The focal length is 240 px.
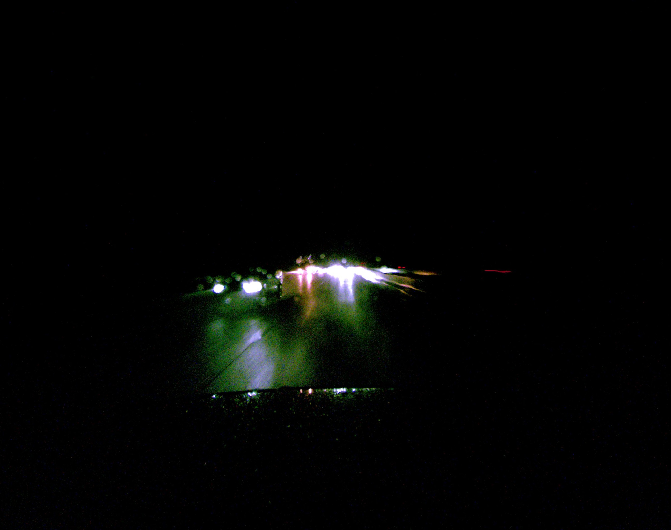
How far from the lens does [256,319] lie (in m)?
7.60

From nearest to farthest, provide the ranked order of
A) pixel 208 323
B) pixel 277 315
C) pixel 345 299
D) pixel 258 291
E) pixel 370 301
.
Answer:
pixel 208 323 < pixel 277 315 < pixel 258 291 < pixel 370 301 < pixel 345 299

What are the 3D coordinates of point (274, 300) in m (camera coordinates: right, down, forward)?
(-3.14, 1.63, 11.82)

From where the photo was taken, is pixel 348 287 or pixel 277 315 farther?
pixel 348 287

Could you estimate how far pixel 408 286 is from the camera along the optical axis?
11.5 metres

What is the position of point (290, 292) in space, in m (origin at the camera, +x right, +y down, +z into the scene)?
(-3.00, 1.61, 15.26)

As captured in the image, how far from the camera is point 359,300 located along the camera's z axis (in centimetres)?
1084

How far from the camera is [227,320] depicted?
7.97 m

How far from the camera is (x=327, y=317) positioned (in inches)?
303

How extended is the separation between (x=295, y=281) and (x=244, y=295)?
53.3ft

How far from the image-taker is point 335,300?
36.5 ft

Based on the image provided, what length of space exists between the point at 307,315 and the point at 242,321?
2072mm

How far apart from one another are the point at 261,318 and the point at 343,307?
3.20m

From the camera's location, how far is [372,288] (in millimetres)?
15749

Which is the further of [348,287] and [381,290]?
[348,287]

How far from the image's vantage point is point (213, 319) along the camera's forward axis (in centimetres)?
793

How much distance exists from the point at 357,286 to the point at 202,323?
11778mm

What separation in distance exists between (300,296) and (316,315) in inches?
210

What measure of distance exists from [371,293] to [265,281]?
6083 millimetres

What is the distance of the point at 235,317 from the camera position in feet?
27.5

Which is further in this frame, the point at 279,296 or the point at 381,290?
the point at 381,290

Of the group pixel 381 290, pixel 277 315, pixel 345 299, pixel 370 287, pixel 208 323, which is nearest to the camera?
pixel 208 323

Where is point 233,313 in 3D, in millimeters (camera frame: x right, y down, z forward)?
(-3736, 1651, 8552)
